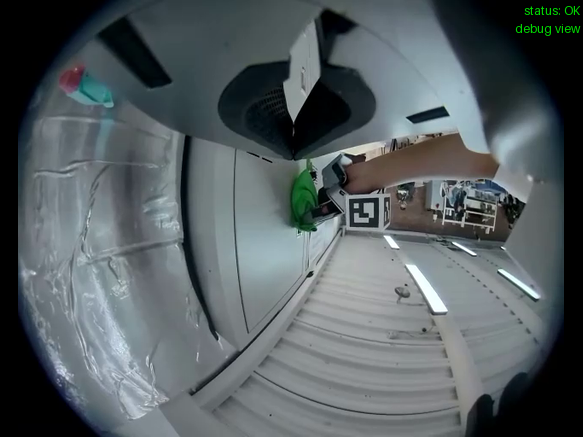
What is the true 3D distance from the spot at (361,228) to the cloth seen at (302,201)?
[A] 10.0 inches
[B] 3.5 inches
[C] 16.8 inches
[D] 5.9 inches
[D] 5.9 inches
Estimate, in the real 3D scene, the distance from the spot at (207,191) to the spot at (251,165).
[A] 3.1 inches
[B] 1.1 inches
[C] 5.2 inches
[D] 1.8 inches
[A] 3.1 inches
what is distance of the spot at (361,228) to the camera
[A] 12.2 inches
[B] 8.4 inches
[B] 8.4 inches
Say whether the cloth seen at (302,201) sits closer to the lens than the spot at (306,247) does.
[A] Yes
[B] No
[A] Yes
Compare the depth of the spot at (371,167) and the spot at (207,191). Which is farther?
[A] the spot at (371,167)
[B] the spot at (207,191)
[A] the spot at (371,167)
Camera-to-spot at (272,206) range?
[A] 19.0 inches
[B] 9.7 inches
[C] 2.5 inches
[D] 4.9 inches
[B] 9.7 inches
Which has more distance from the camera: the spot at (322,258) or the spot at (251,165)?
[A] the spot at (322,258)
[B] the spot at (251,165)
[A] the spot at (322,258)
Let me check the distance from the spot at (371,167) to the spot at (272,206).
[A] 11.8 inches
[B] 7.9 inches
[B] 7.9 inches
